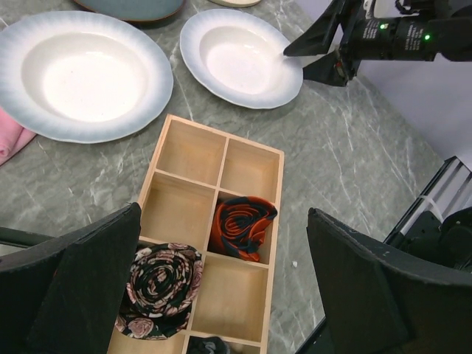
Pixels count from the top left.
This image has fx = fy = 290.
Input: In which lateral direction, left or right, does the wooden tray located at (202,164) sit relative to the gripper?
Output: Left.
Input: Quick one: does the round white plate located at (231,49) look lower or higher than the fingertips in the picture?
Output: Higher.
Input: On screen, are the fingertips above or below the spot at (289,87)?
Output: Below.
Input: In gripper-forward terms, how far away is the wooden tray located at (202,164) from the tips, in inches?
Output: Roughly 7.3 in.
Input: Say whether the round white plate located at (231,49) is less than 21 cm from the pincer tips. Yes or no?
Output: No.
